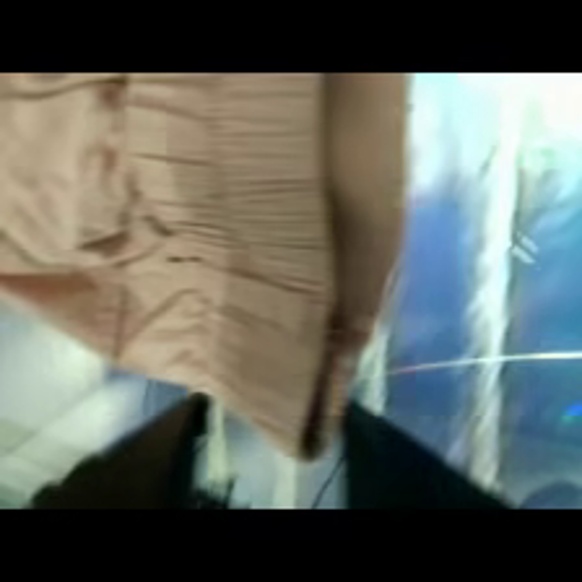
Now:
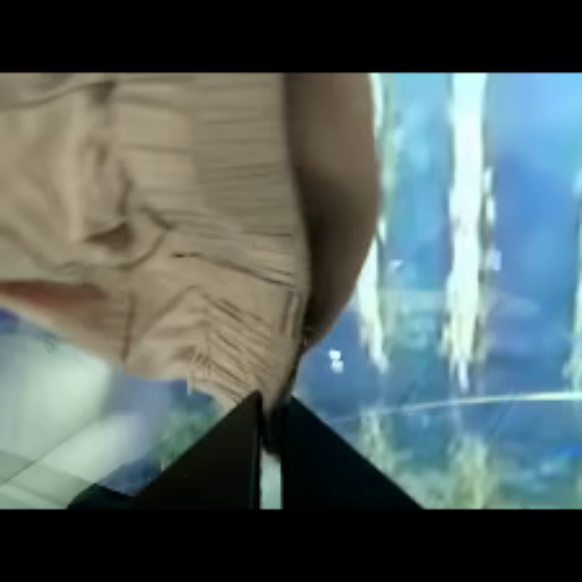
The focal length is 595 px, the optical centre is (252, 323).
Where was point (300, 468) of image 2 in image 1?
on the gripper
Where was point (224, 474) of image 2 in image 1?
on the gripper
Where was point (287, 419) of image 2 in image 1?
on the gripper
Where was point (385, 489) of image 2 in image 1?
on the gripper
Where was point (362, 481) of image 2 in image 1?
on the gripper
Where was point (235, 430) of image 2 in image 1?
on the gripper
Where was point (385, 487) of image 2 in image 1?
on the gripper
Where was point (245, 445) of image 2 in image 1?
on the gripper
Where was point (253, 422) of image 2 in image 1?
on the gripper
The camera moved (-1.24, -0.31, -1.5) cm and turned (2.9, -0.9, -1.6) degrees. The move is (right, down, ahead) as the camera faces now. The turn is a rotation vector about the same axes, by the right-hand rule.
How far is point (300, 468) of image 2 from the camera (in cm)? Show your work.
In image 1: it moves with the camera, so can't triangulate
Estimated depth ≈ 12.3 cm
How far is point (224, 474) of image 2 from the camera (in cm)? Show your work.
In image 1: it moves with the camera, so can't triangulate
Estimated depth ≈ 11.5 cm
